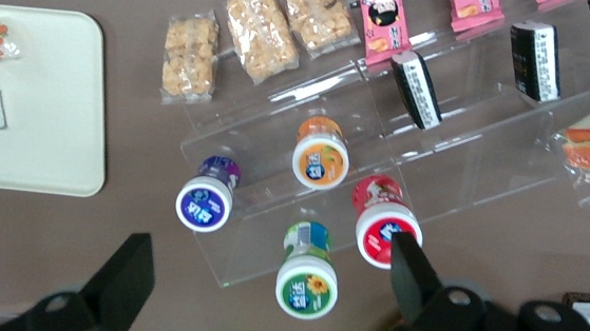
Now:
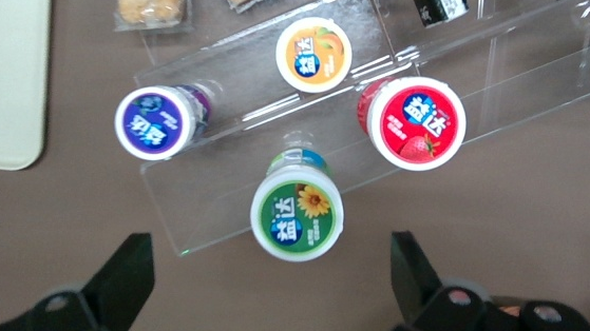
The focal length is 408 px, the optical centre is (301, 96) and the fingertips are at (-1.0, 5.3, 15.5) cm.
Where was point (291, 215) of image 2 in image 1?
[302, 292]
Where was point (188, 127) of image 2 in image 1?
[228, 209]
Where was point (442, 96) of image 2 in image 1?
[407, 222]
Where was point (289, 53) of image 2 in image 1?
[302, 162]
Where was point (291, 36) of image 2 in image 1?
[304, 149]
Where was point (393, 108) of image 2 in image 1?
[372, 229]
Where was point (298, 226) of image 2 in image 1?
[307, 299]
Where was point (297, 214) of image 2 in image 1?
[306, 292]
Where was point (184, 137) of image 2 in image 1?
[225, 217]
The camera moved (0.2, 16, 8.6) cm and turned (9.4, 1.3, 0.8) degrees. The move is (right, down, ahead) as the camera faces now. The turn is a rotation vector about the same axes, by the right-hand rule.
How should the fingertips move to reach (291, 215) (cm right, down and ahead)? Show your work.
Match in image 1: (302, 292)
Lens distortion: small
Corrected for the turn = (302, 292) rotated by (-9.4, -1.3, -0.8) degrees = (296, 382)
Shift in y = 382 − 215 = 167 px
Pixels from centre = 382 − 96 = 286 px
Depth = (focal length × move down − pixels from centre × move ahead) ÷ shift = (408 × 16 − 286 × 8.6) ÷ 167 = (6528 − 2459.6) ÷ 167 = 4068.4 ÷ 167 = 24.4 cm
Right of the camera = (x − centre x) × depth ÷ focal length = (291 − 301) × 24.4 ÷ 408 = -0.6 cm
Down from the camera = (y − centre y) × depth ÷ focal length = (215 − 96) × 24.4 ÷ 408 = 7.1 cm
From the fingertips = (right, down, depth) − fingertips = (-0.6, 7.1, 24.4) − (-1.0, 5.3, 15.5) = (0.4, 1.8, 8.9) cm
If I closed now, would that point be between the fingertips? no
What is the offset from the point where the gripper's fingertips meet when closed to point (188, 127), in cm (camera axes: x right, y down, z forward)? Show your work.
Match in image 1: (228, 209)
Lens distortion: small
Corrected for the turn = (228, 209) rotated by (-9.4, -1.3, -0.8) degrees = (216, 287)
Shift in y = 287 − 127 = 160 px
Pixels from centre = 287 − 96 = 191 px
Depth = (focal length × move down − pixels from centre × move ahead) ÷ shift = (408 × 16 − 191 × 8.6) ÷ 160 = (6528 − 1642.6) ÷ 160 = 4885.4 ÷ 160 = 30.5 cm
Right of the camera = (x − centre x) × depth ÷ focal length = (188 − 301) × 30.5 ÷ 408 = -8.4 cm
Down from the camera = (y − centre y) × depth ÷ focal length = (127 − 96) × 30.5 ÷ 408 = 2.3 cm
From the fingertips = (right, down, depth) − fingertips = (-8.4, 2.3, 30.5) − (-1.0, 5.3, 15.5) = (-7.4, -3.0, 15.0) cm
If I closed now, would that point be between the fingertips? no
